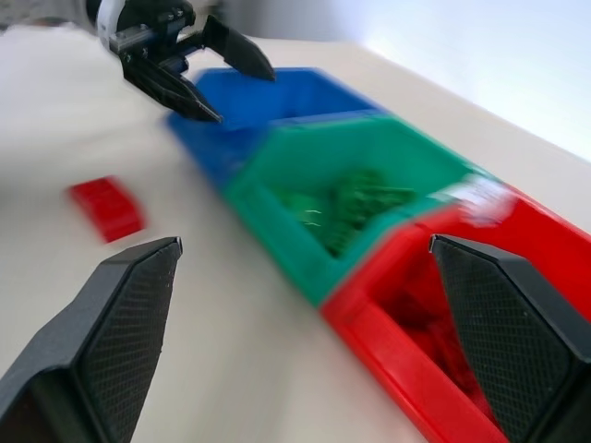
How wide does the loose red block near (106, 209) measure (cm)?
That'd be about 3.2 cm.
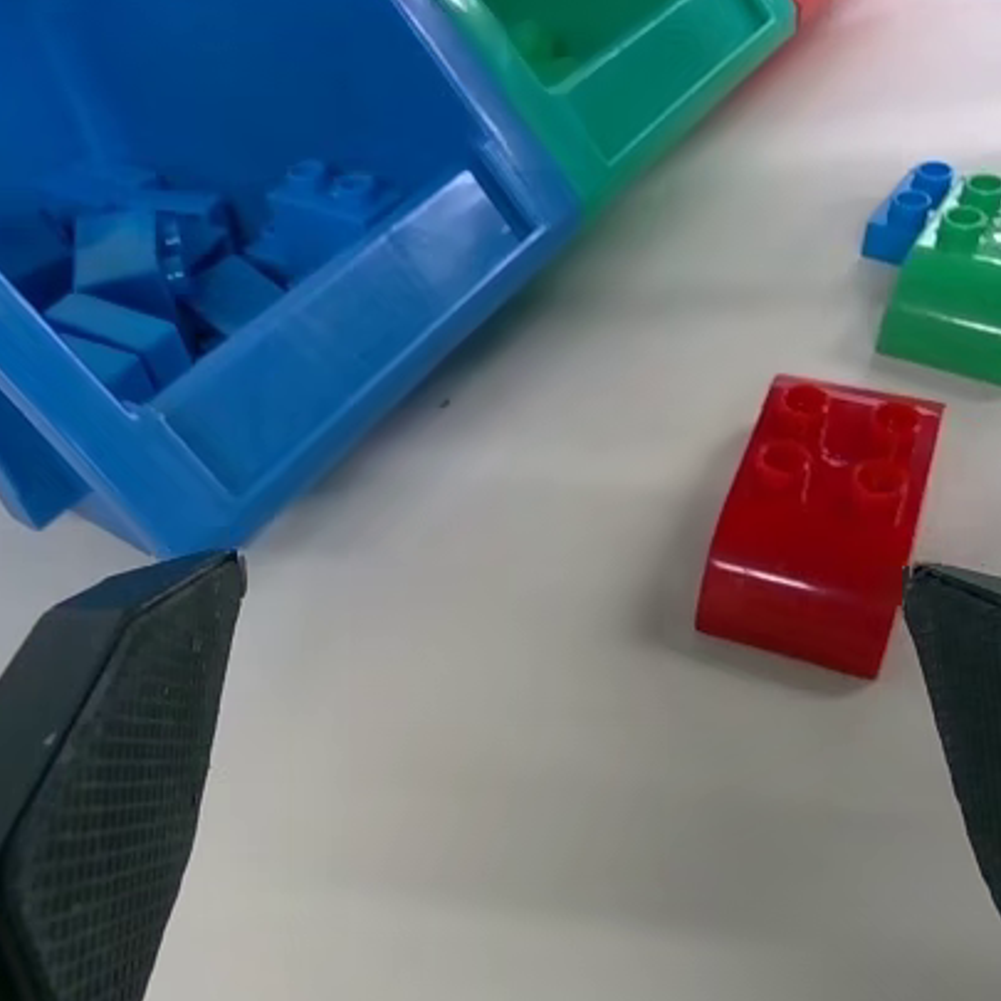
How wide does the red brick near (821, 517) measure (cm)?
That'd be about 3.1 cm.
